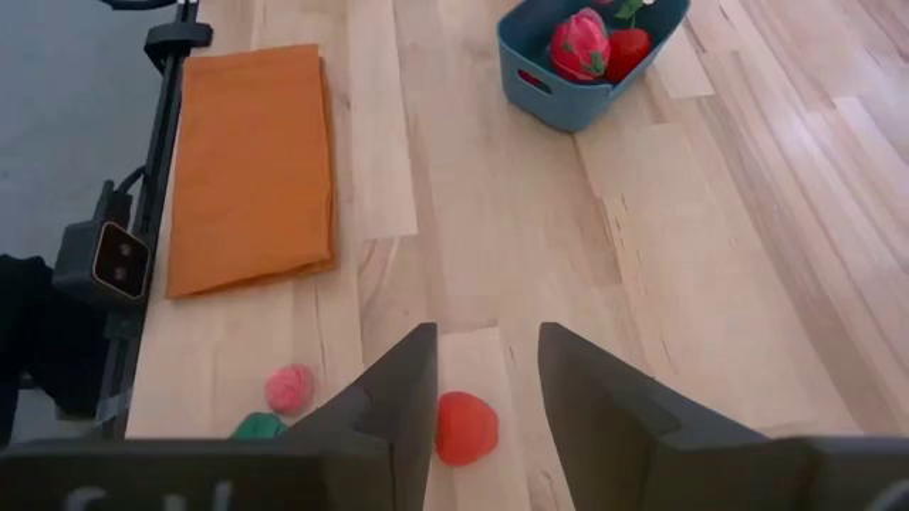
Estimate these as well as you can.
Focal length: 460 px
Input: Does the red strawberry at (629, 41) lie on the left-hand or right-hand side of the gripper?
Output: Right
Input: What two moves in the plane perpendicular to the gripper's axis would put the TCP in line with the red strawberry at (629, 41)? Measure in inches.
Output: 5 inches to the right, 4 inches up
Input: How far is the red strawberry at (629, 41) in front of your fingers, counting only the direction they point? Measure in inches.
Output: 13 inches
